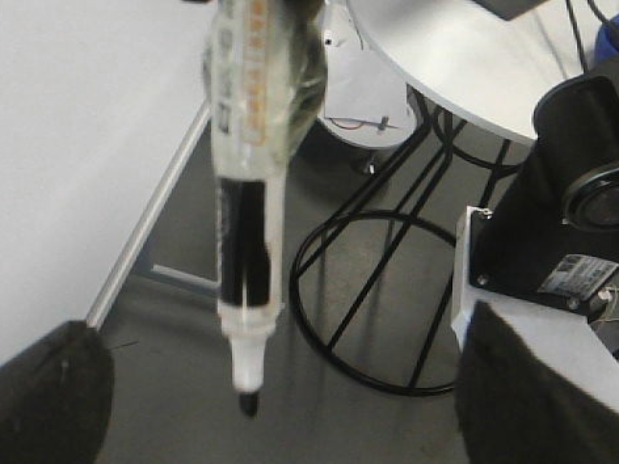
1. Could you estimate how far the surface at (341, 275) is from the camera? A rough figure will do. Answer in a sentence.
The surface at (341, 275) appears at a camera distance of 147 cm.
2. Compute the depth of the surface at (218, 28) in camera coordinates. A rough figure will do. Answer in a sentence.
The estimated depth of the surface at (218, 28) from the camera is 13 cm.
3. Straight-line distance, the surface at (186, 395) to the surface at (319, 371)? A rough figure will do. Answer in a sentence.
The distance of the surface at (186, 395) from the surface at (319, 371) is about 27 cm.
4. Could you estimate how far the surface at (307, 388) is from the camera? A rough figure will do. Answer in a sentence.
From the viewpoint of this photo, the surface at (307, 388) is 127 cm away.
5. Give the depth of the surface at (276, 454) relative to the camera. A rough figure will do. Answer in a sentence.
Along the camera's viewing axis, the surface at (276, 454) is 117 cm out.
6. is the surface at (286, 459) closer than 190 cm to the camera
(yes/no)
Yes.
